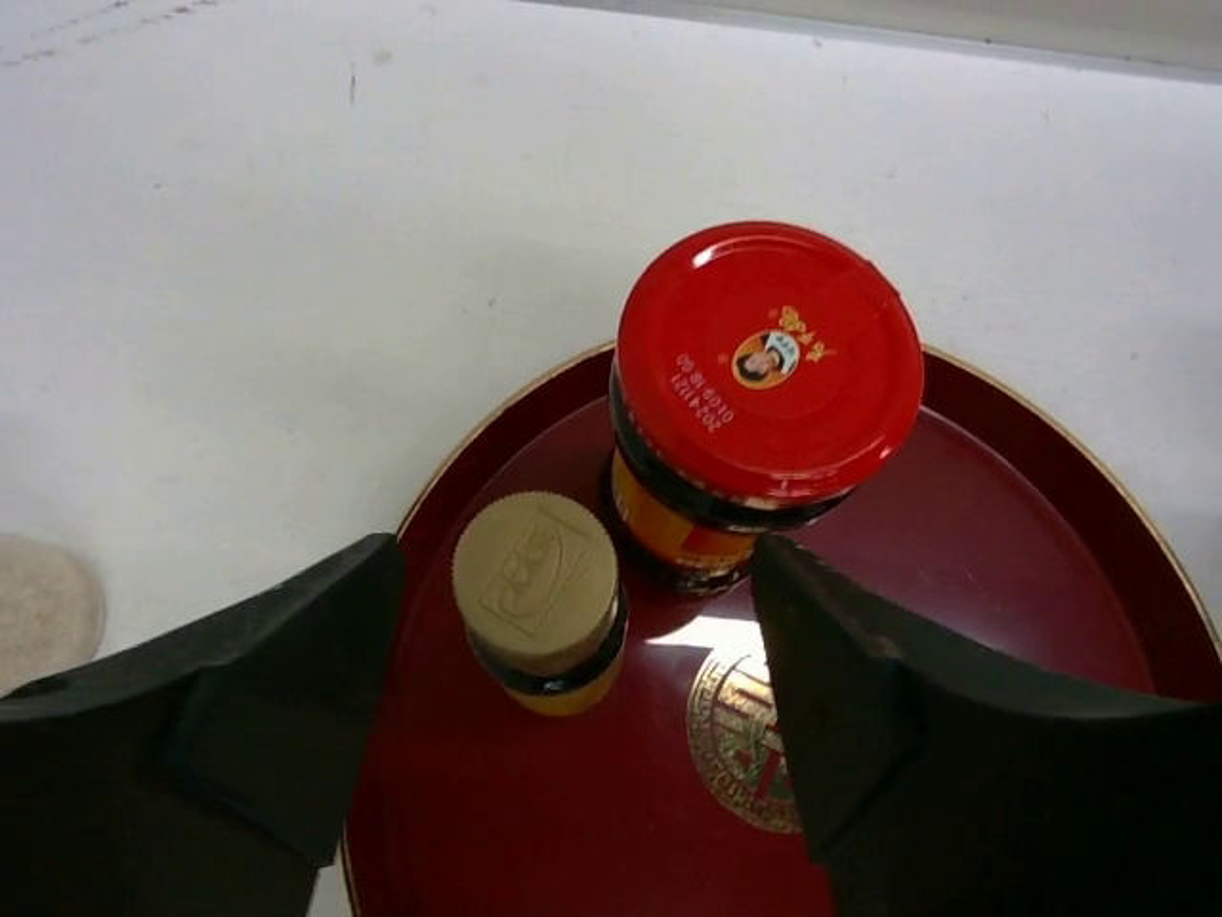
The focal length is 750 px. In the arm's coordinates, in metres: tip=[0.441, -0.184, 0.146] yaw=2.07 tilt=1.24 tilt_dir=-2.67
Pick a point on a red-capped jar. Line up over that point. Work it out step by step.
Red-capped jar: pixel (764, 363)
Where the gripper would land: (573, 552)
Gap right in the image ~ 0.039 m
Gap up in the image ~ 0.039 m
Image right, in the arm's axes = (cos(yaw), sin(yaw)) = (cos(2.07), sin(2.07)) = (-0.479, 0.878)
Image up, in the arm's axes = (-sin(yaw), cos(yaw)) = (-0.878, -0.479)
Move = gap right * image right + gap up * image up = 0.039 * (-0.479, 0.878) + 0.039 * (-0.878, -0.479) = (-0.053, 0.016) m
Goal = tip + move = (0.441, -0.184) + (-0.053, 0.016) = (0.388, -0.168) m
Length of the move = sqrt((-0.053)**2 + 0.016**2) = 0.055 m
Lined up already (within 0.02 m)? 0.055 >= 0.02, so no
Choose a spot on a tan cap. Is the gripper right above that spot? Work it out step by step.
Tan cap: pixel (541, 574)
Where the gripper would land: (573, 552)
Gap right in the image ~ -0.006 m
Gap up in the image ~ -0.009 m
Image right, in the arm's axes = (cos(yaw), sin(yaw)) = (cos(2.07), sin(2.07)) = (-0.479, 0.878)
Image up, in the arm's axes = (-sin(yaw), cos(yaw)) = (-0.878, -0.479)
Move = gap right * image right + gap up * image up = -0.006 * (-0.479, 0.878) + (-0.009) * (-0.878, -0.479) = (0.011, -0.001) m
Goal = tip + move = (0.441, -0.184) + (0.011, -0.001) = (0.452, -0.185) m
Length of the move = sqrt(0.011**2 + (-0.001)**2) = 0.011 m
Lined up (within 0.02 m)? 0.011 < 0.02, so yes
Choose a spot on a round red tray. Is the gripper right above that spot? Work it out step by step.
Round red tray: pixel (573, 822)
Where the gripper would land: (573, 552)
Gap right in the image ~ 0.007 m
Gap up in the image ~ -0.060 m
Image right, in the arm's axes = (cos(yaw), sin(yaw)) = (cos(2.07), sin(2.07)) = (-0.479, 0.878)
Image up, in the arm's axes = (-sin(yaw), cos(yaw)) = (-0.878, -0.479)
Move = gap right * image right + gap up * image up = 0.007 * (-0.479, 0.878) + (-0.060) * (-0.878, -0.479) = (0.049, 0.035) m
Goal = tip + move = (0.441, -0.184) + (0.049, 0.035) = (0.490, -0.149) m
Length of the move = sqrt(0.049**2 + 0.035**2) = 0.060 m
Lined up (within 0.02 m)? 0.060 >= 0.02, so no
